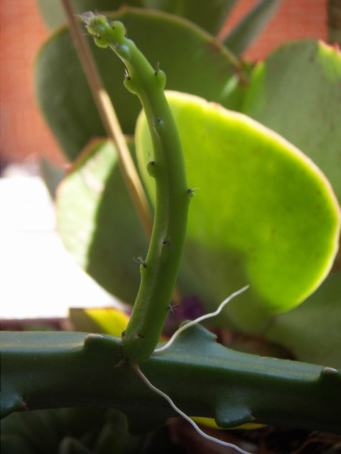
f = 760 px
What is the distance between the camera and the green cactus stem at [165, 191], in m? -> ~0.227 meters
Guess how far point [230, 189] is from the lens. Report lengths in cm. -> ~32.0 centimeters
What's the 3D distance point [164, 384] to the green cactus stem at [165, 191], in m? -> ~0.070 meters
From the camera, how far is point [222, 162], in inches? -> ~12.5 inches
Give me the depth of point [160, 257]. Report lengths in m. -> ~0.235 meters
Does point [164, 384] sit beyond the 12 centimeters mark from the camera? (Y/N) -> Y
